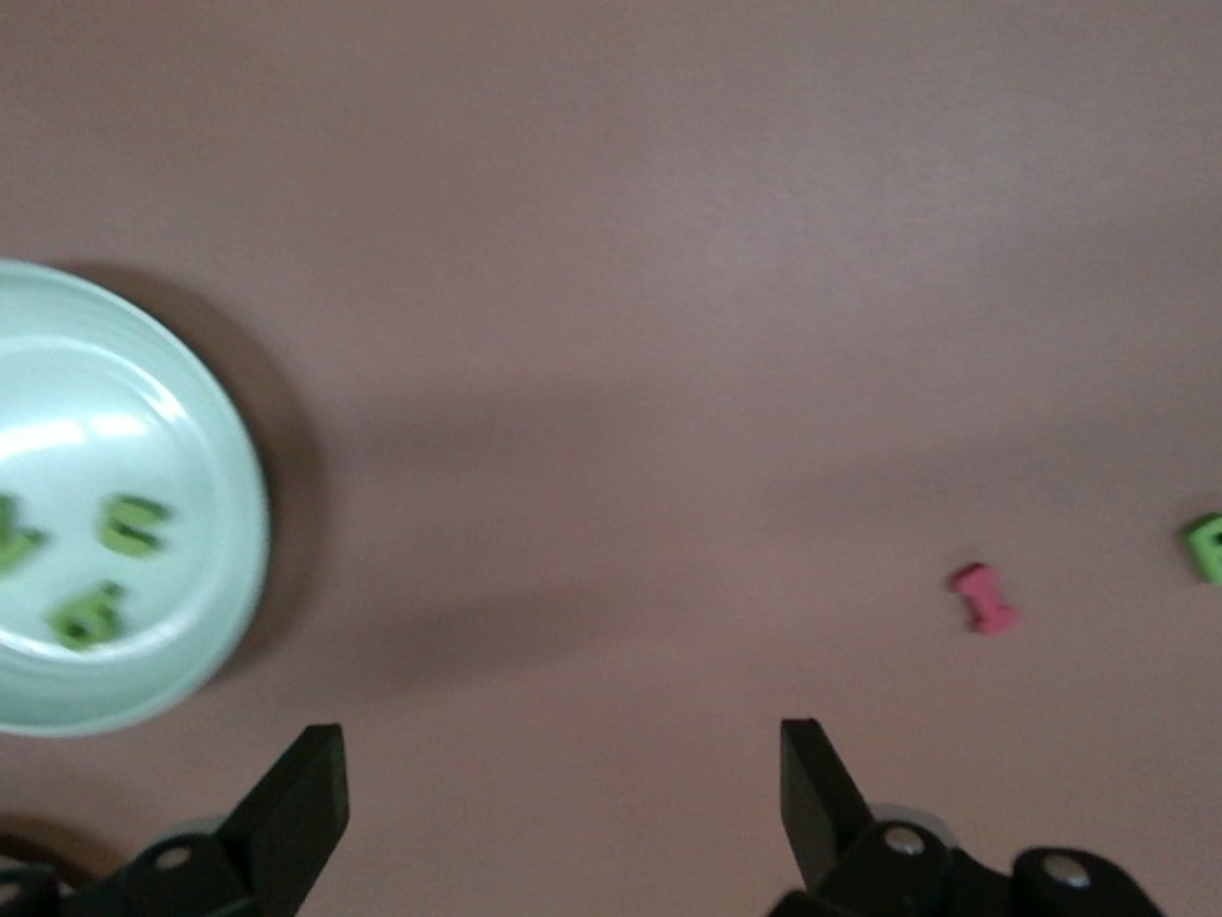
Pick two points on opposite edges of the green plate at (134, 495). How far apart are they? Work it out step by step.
Physical span ≈ 17.4 cm
Opposite edges: (134, 308), (134, 721)
Span in pixels = 721 - 308 = 413 px
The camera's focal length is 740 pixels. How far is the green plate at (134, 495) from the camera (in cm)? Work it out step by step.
Depth = focal length × physical span / span in pixels = 740 × 17.4 / 413 = 31.2 cm
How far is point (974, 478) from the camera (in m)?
0.331
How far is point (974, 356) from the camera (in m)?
0.322
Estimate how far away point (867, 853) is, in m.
0.101
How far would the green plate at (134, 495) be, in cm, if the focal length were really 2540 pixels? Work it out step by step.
Depth = focal length × physical span / span in pixels = 2540 × 17.4 / 413 = 107.0 cm
